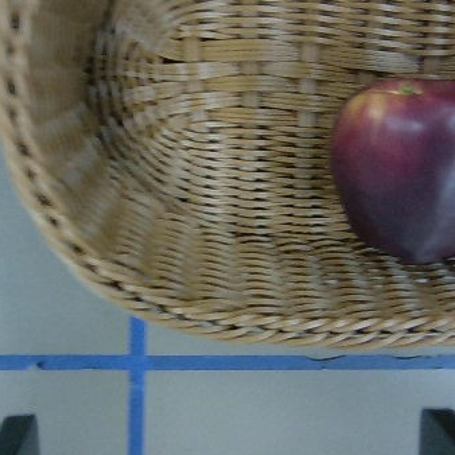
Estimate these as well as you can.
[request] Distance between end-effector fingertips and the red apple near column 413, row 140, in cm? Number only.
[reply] 17.8
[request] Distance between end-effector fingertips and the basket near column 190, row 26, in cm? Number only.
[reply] 22.1
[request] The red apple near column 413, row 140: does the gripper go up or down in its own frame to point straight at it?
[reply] up
